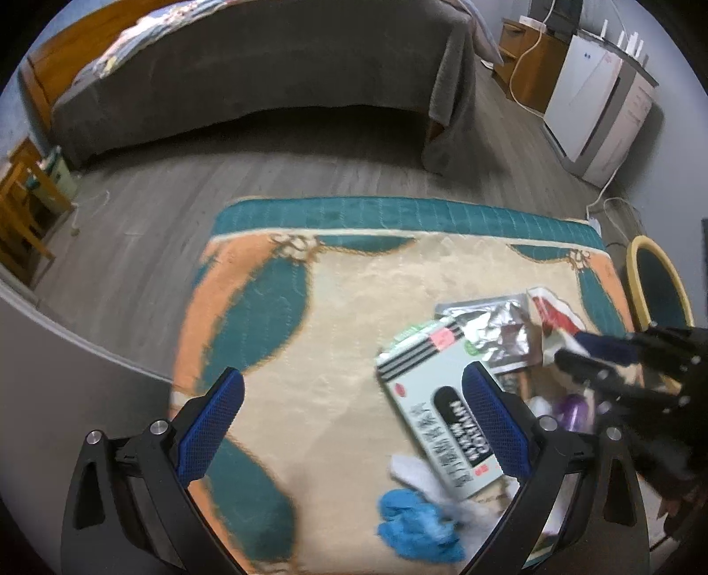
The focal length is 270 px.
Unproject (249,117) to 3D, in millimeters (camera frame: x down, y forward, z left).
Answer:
(-650, 805, 390)

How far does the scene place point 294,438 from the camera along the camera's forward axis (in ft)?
0.59

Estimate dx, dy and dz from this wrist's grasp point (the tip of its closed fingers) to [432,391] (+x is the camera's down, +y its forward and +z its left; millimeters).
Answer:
(34, 45, -55)

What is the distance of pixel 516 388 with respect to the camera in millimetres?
194

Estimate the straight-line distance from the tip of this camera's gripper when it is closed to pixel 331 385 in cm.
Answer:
8.0

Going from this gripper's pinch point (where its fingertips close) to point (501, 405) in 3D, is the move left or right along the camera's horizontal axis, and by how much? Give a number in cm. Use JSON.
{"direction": "right", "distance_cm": 5.0}

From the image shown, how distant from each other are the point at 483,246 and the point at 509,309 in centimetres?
7.2

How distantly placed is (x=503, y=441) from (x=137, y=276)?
2.396 ft

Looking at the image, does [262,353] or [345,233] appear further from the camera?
[345,233]

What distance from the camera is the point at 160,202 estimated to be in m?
0.62

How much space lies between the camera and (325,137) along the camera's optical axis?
0.72 metres

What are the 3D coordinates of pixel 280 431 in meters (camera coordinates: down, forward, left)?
(0.104, 0.181, 0.056)

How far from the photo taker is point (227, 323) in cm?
21.7

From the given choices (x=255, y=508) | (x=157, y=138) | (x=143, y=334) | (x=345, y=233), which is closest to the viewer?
(x=255, y=508)

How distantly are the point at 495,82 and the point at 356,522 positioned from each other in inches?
80.15

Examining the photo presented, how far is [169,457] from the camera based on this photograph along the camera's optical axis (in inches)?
2.13

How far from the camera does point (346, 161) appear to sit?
0.67 m

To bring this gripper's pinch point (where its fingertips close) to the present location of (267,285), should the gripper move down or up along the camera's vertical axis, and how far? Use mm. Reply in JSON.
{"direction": "up", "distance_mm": 41}

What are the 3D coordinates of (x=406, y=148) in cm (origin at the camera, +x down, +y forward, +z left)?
(-41.6, 70.2, -15.2)

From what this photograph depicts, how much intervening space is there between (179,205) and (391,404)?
73.2cm

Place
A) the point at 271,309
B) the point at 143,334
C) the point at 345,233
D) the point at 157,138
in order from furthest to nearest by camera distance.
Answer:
1. the point at 157,138
2. the point at 143,334
3. the point at 345,233
4. the point at 271,309

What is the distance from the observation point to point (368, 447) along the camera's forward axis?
0.582 feet

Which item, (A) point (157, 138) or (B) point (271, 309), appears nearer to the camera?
(B) point (271, 309)

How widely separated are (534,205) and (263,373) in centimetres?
77.9

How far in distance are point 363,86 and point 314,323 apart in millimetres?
603

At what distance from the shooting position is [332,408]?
19.1cm

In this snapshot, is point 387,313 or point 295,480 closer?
point 295,480
